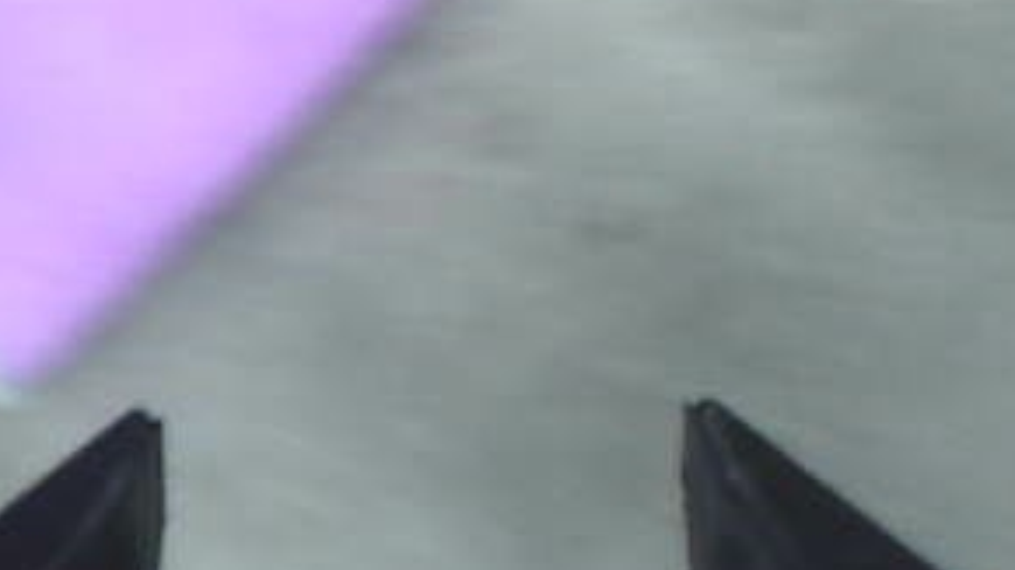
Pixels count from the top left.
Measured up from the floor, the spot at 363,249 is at zero centimetres.
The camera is twenty-seven centimetres above the floor.
